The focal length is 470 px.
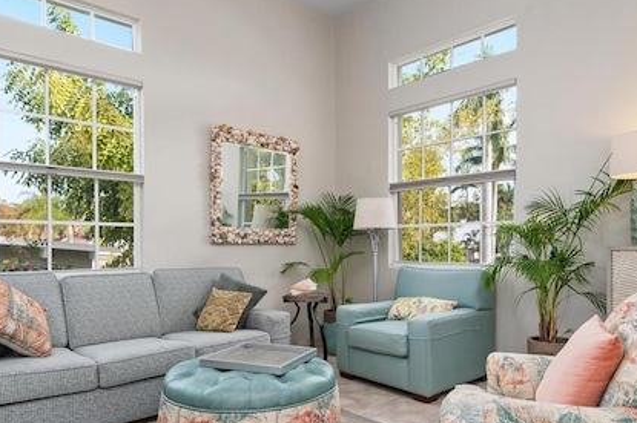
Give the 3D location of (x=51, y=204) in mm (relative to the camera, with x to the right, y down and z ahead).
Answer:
(-1985, -44, 3552)

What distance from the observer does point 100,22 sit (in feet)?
12.7

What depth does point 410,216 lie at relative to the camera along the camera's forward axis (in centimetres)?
473

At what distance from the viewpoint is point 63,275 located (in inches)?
138

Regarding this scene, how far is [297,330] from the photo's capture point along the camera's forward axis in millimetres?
4859

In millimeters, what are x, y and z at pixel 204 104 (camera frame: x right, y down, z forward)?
(-1022, -954, 4344)

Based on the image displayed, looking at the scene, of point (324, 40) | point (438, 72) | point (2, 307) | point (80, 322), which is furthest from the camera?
point (324, 40)

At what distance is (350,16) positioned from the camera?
5321 mm

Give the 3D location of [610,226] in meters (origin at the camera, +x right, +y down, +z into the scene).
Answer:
(2.07, 0.11, 3.29)

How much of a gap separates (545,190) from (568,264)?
673 mm

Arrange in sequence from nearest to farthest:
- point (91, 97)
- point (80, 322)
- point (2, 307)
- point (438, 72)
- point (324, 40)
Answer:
point (2, 307) → point (80, 322) → point (91, 97) → point (438, 72) → point (324, 40)

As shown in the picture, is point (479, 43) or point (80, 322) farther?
point (479, 43)

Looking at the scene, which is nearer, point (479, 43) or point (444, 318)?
point (444, 318)

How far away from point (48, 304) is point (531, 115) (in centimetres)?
379

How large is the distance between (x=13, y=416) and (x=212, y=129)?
2.73 metres

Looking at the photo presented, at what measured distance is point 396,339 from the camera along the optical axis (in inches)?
130

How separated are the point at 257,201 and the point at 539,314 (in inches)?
106

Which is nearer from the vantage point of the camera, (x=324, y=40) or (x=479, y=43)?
(x=479, y=43)

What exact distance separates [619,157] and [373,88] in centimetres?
269

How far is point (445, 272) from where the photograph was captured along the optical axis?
3970 millimetres

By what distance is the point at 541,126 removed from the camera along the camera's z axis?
12.2ft

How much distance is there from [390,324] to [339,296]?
152 centimetres

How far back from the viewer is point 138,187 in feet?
13.0
